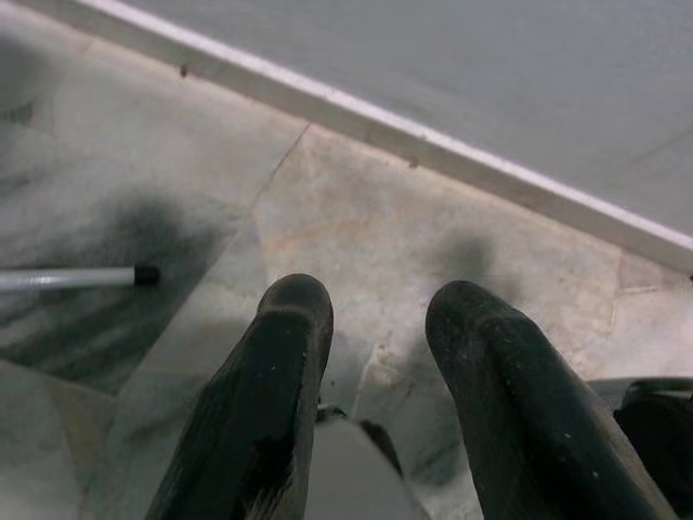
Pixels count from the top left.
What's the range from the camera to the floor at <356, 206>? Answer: ~0.690 m
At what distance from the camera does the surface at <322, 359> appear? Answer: ~0.084 m
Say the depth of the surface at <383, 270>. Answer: ~0.679 m
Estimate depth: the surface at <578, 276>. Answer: ~0.717 m
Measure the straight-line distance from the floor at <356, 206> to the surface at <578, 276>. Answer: ~0.380 m
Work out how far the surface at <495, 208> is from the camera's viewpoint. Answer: ~0.714 m
